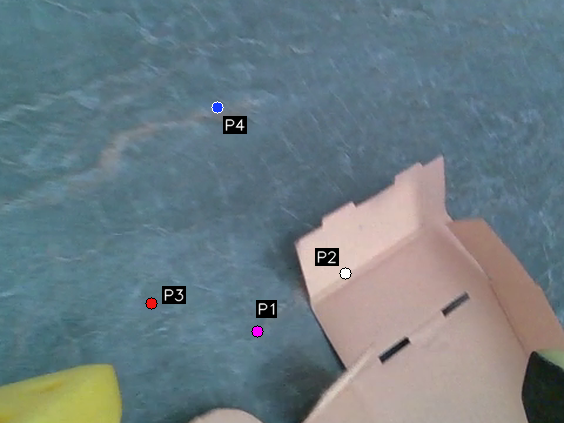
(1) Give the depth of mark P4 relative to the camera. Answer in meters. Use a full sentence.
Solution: Along the camera's viewing axis, mark P4 is 0.243 m out.
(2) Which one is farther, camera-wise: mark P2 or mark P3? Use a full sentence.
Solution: Looking at mark P2 and mark P3, the one further back is mark P2.
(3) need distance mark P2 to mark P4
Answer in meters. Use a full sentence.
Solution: The 3D distance between mark P2 and mark P4 comes to 0.110 m.
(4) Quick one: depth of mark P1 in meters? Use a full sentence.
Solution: The distance between the lens and mark P1 is 0.222 m.
